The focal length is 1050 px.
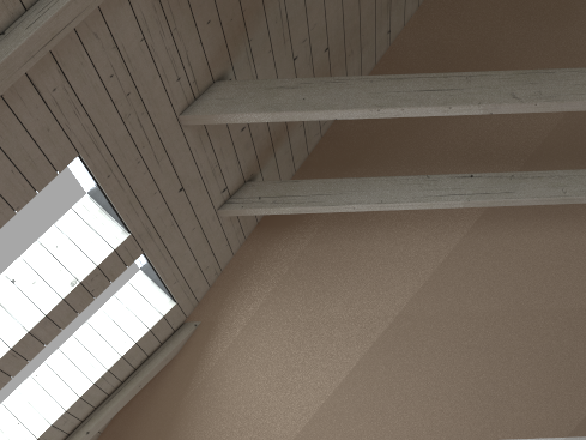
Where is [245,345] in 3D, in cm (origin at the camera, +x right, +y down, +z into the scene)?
(-17, 43, 362)

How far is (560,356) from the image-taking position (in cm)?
357

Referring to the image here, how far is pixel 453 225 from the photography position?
3.47 m

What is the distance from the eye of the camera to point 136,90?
7.84 ft

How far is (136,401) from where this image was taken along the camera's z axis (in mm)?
3701

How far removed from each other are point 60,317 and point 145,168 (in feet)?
1.63

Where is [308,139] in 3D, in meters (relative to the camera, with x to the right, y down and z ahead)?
(0.05, -0.24, 3.34)

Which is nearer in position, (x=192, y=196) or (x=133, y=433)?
(x=192, y=196)

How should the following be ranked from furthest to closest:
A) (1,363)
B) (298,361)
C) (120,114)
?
(298,361) > (1,363) > (120,114)

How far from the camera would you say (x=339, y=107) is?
2.59 m

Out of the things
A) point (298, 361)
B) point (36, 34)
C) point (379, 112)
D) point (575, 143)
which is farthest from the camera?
point (298, 361)

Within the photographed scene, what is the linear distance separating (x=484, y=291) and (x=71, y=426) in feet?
4.73

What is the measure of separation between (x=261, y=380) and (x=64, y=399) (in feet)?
2.25

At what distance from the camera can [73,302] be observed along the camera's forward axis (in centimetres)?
286

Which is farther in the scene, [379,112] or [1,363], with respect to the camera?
[1,363]

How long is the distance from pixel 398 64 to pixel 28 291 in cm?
132

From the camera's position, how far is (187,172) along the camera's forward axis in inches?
112

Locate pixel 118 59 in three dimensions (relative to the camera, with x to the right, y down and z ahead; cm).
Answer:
(-35, -31, 226)

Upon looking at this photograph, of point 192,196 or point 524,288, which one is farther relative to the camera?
point 524,288

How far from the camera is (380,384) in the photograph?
11.9ft

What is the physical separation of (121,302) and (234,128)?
0.85m

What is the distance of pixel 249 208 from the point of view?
10.4ft

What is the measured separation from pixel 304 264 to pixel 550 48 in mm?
1021
